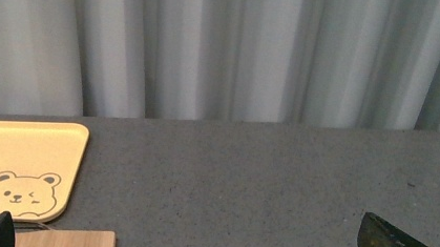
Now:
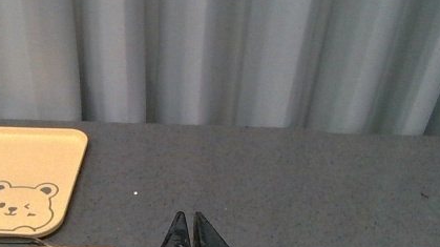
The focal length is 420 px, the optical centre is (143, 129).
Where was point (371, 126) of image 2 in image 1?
[362, 121]
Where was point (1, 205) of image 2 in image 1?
[6, 193]
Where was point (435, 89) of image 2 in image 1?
[422, 85]
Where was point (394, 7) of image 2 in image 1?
[382, 6]
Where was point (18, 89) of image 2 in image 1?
[22, 86]
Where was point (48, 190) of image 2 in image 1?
[51, 180]
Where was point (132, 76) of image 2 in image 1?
[132, 72]
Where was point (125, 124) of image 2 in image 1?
[125, 119]
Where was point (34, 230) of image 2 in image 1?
[38, 216]
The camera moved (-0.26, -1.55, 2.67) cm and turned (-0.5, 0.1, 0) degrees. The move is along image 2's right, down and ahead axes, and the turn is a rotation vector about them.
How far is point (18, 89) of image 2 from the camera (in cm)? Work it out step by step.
Same point in image 1: (22, 86)
Lens distortion: small
Without the rotation = (22, 86) rotated by (0.5, -0.1, 0) degrees = (21, 82)
Parallax in y = 82 - 89 = -7 px, too small to triangulate
Estimated depth ≈ 68.5 cm
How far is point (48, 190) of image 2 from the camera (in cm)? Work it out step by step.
Same point in image 1: (51, 180)
Lens distortion: small
Without the rotation = (51, 180) rotated by (0.5, -0.1, 0) degrees = (50, 176)
Parallax in y = 176 - 190 = -14 px
Pixels from centre = 176 - 129 = 47 px
Depth = (focal length × move down - pixels from centre × move ahead) / parallax = (420 × (-1.55) - 47 × 2.67) / (-14) = (-651 - 125.49) / (-14) = -776.49 / (-14) = 55.5 cm
